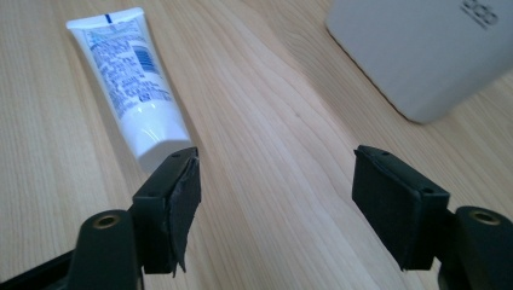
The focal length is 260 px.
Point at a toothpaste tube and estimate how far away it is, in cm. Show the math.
Location: (132, 82)
Edge pixels: (106, 98), (162, 70)
Apparent span = √((162 - 106)² + (98 - 70)²) = 63 px
True span ≈ 4.4 cm
Distance = focal length × true span / apparent span = 260 × 4.4 / 63 = 18.2 cm
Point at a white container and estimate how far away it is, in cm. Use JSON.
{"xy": [436, 51], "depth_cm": 17.8}
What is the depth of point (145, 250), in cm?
6.9
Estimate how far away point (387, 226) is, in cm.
8.1
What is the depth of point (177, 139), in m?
0.171
